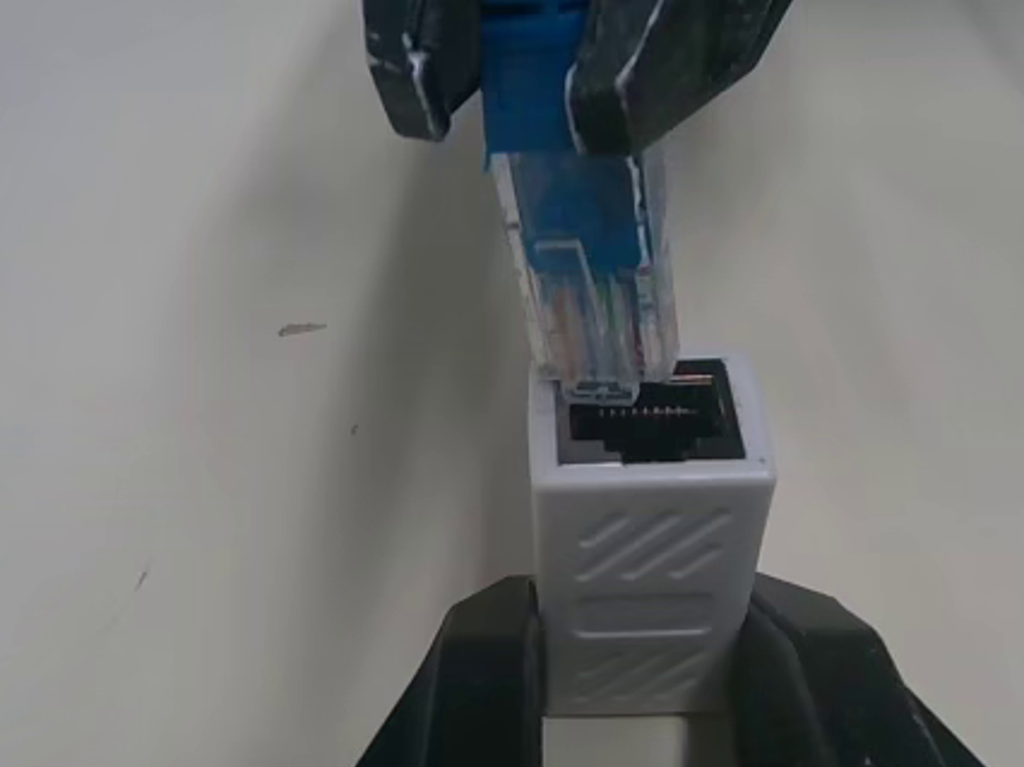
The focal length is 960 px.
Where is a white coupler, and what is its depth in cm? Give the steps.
Pixel: (650, 515)
Edge pixels: (537, 543), (762, 531)
Size in pixels = sqrt((762 - 537)^2 + (543 - 531)^2) = 225 px
Real size ≈ 1.9 cm
Distance from the camera = focal length * real size / size in pixels = 960 * 1.9 / 225 = 8.1 cm
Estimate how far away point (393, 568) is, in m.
0.112
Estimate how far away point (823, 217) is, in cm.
15.5
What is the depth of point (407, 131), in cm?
7.0
